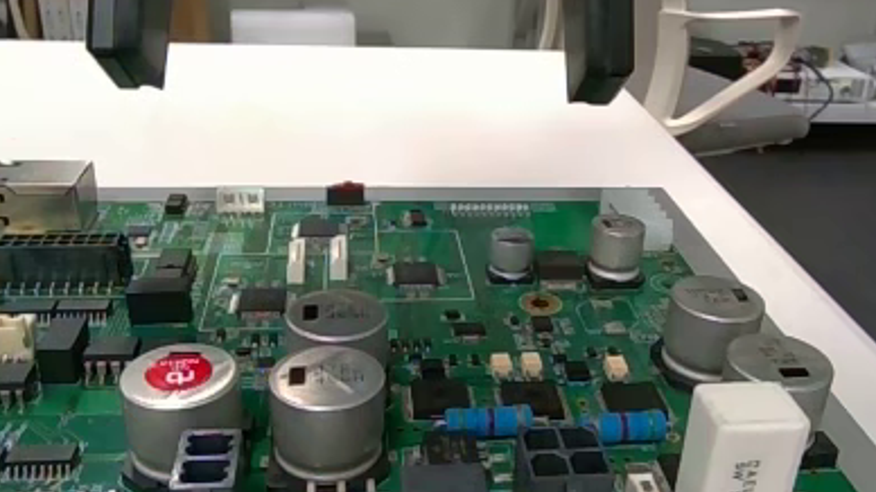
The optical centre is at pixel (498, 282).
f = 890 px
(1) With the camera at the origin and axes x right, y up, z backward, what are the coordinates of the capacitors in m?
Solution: [-0.026, -0.019, -0.133]
